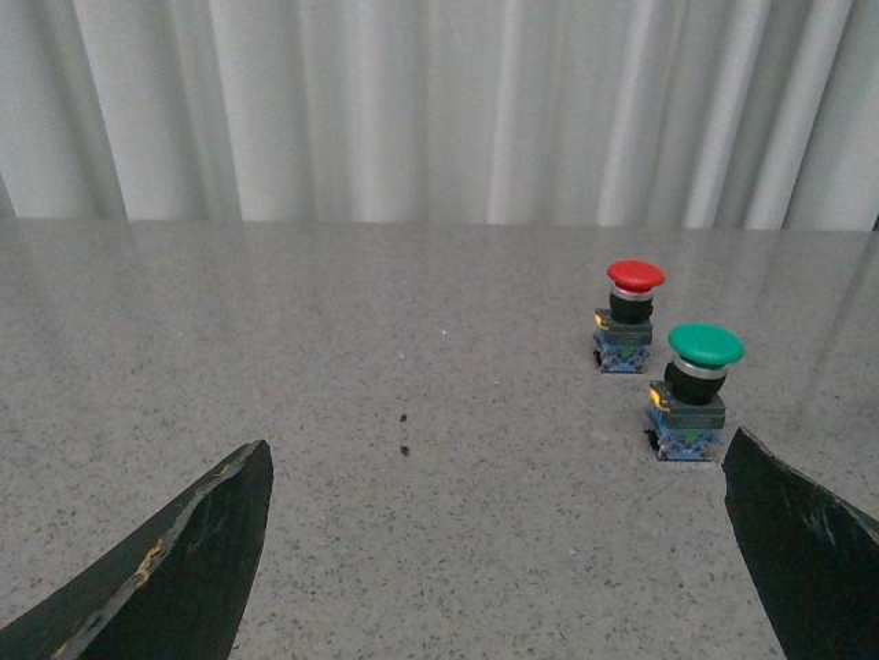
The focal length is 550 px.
How far ahead of the fingertips is the red button, measured along the gripper's pointing direction (inches)? Number only.
10.3

Horizontal alignment with the red button requires moving which way, left or right?
right

